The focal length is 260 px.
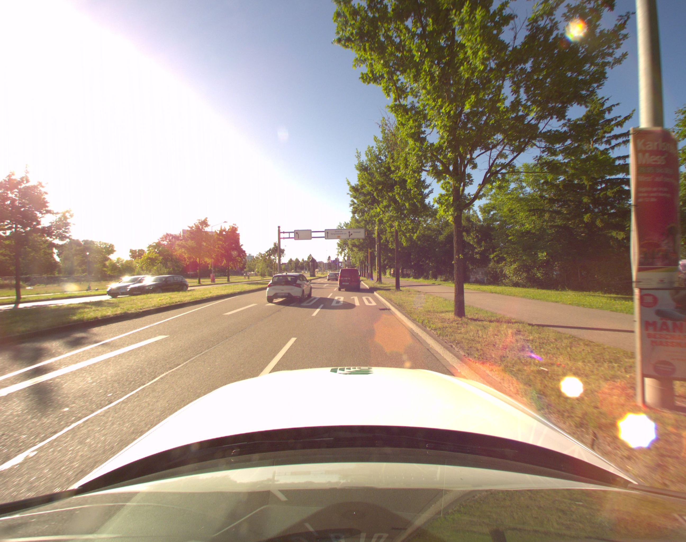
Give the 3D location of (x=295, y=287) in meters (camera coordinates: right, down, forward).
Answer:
(-2.37, 0.81, 11.70)

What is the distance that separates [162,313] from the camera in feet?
30.0

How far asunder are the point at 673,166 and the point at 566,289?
55.2 ft

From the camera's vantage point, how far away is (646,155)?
2.65 metres

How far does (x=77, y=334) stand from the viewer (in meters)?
6.19

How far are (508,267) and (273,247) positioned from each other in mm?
64409

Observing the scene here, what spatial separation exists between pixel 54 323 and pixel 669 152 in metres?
12.0

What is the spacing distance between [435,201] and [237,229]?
152 ft

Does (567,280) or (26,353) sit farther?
(567,280)

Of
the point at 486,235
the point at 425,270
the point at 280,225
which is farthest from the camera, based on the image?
the point at 425,270

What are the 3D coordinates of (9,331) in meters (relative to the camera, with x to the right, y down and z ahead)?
(-7.51, 1.35, 5.70)

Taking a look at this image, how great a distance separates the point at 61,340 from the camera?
18.7 ft

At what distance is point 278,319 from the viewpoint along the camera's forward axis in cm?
805

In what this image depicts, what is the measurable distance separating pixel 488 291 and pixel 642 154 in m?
12.5

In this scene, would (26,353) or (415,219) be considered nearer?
(26,353)

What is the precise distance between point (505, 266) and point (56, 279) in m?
108

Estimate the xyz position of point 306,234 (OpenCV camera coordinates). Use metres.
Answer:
(-5.17, -4.33, 32.10)

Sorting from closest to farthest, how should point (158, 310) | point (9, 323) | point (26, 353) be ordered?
point (26, 353), point (9, 323), point (158, 310)

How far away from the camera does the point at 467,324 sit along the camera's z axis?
20.6 feet

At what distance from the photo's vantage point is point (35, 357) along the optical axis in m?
4.58

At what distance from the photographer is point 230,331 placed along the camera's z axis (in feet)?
21.2

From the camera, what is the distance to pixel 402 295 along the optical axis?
13544mm

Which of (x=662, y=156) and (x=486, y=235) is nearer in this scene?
(x=662, y=156)
